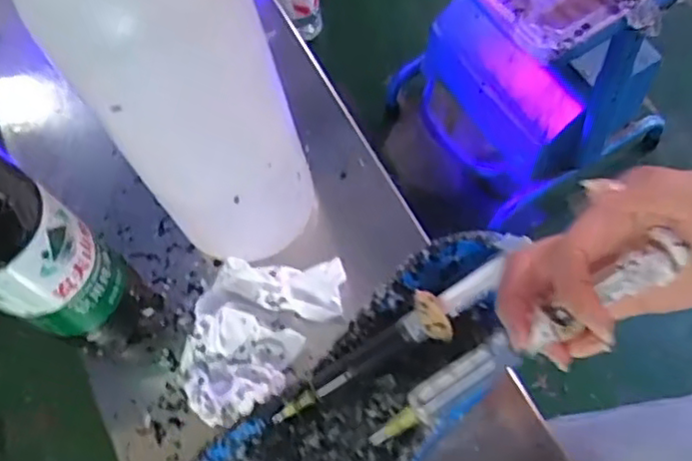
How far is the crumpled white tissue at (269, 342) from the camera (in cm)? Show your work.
Opposite edges: (338, 258), (204, 423)
Actual size: about 13.4 cm
Size in pixels = sqrt((338 - 204)^2 + (423 - 258)^2) = 213 px
Focal length: about 660 px
Distance = focal length * actual size / size in pixels = 660 * 13.4 / 213 = 41.5 cm
